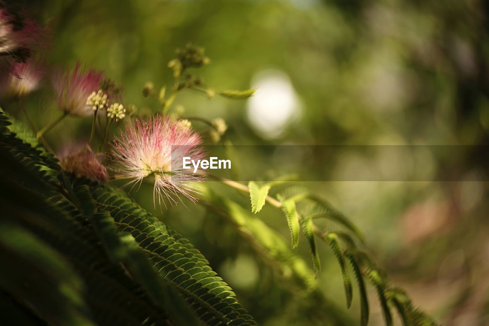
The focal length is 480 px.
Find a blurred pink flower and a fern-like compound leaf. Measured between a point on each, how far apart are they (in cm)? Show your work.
Blurred pink flower: at (159, 156), depth ≈ 21.9 cm
Fern-like compound leaf: at (342, 265), depth ≈ 22.8 cm
Difference across the image ≈ 10.0 cm
Depth difference = 22.8 - 21.9 = 0.9 cm
Straight-line distance = sqrt(difference across the image^2 + depth difference^2) = sqrt(10.0^2 + 0.9^2) = 10.0 cm
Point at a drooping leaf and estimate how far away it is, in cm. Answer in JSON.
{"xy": [264, 244], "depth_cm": 28.3}
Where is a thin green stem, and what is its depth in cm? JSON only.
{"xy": [267, 199], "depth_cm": 24.2}
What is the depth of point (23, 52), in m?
0.210
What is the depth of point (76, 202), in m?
0.188
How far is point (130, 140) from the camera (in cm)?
21.7
